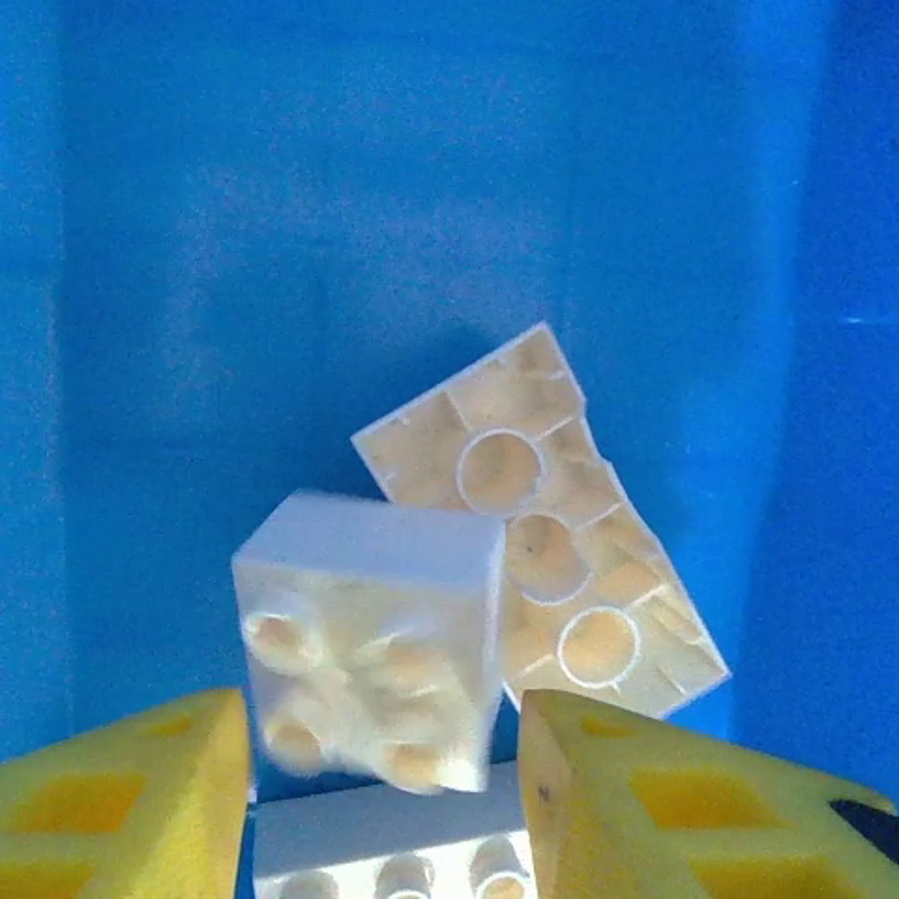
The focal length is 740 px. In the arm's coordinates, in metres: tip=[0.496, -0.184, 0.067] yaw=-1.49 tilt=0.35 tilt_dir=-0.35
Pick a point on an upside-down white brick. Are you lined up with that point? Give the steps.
Upside-down white brick: at (538, 525)
Spot straight below the gripper: (383, 730)
Error right in the picture ≈ 0.026 m
Error up in the picture ≈ 0.022 m
Picture right, in the arm's axes = (cos(yaw), sin(yaw)) = (cos(-1.49), sin(-1.49)) = (0.081, -0.997)
Picture up, in the arm's axes = (-sin(yaw), cos(yaw)) = (0.997, 0.081)
Move = error right · picture right + error up · picture up = 0.026 · (0.081, -0.997) + 0.022 · (0.997, 0.081) = (0.024, -0.024) m
Goal = tip + move = (0.496, -0.184) + (0.024, -0.024) = (0.520, -0.208) m
Length of the move = √(0.024² + (-0.024)²) = 0.034 m
Lined up (within 0.02 m)? 0.034 ≥ 0.02, so no
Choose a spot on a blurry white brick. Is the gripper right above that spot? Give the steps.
Blurry white brick: at (369, 647)
Spot straight below the gripper: (383, 730)
Error right in the picture ≈ -0.002 m
Error up in the picture ≈ 0.013 m
Picture right, in the arm's axes = (cos(yaw), sin(yaw)) = (cos(-1.49), sin(-1.49)) = (0.081, -0.997)
Picture up, in the arm's axes = (-sin(yaw), cos(yaw)) = (0.997, 0.081)
Move = error right · picture right + error up · picture up = -0.002 · (0.081, -0.997) + 0.013 · (0.997, 0.081) = (0.013, 0.003) m
Goal = tip + move = (0.496, -0.184) + (0.013, 0.003) = (0.509, -0.181) m
Length of the move = √(0.013² + 0.003²) = 0.013 m
Lined up (within 0.02 m)? 0.013 < 0.02, so yes
